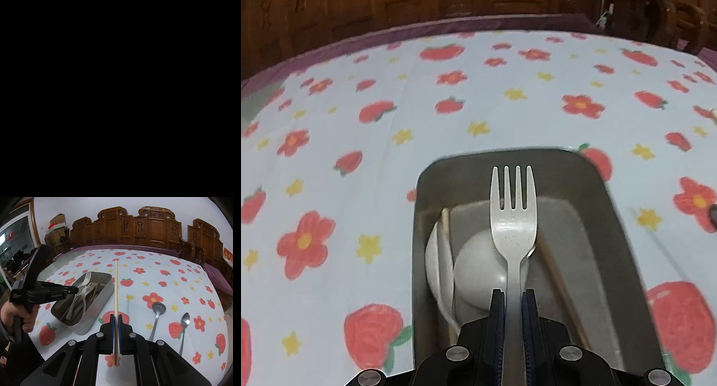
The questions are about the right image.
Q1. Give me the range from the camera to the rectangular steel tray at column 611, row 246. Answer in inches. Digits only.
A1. 6.5

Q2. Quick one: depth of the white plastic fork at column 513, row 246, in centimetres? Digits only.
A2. 14.2

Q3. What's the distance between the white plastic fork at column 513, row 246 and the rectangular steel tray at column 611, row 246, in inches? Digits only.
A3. 2.8

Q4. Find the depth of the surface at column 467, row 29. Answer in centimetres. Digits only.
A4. 87.6

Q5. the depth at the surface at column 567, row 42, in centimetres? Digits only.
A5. 48.3

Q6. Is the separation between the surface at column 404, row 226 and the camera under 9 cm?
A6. no

